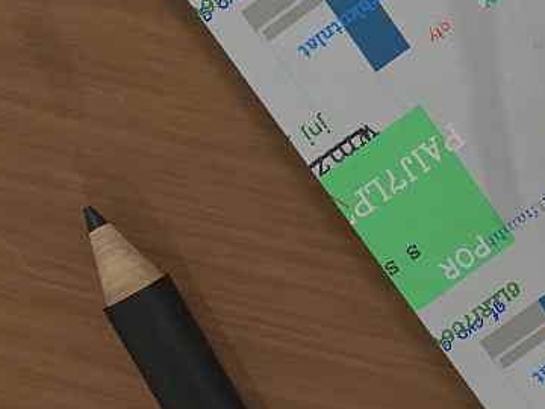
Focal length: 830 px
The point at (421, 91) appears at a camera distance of 19 cm.
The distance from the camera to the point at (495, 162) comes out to 19 cm.
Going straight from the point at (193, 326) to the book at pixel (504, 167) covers 9 cm.
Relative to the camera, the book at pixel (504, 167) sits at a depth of 19 cm.
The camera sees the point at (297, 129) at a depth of 19 cm.
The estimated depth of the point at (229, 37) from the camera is 19 cm.
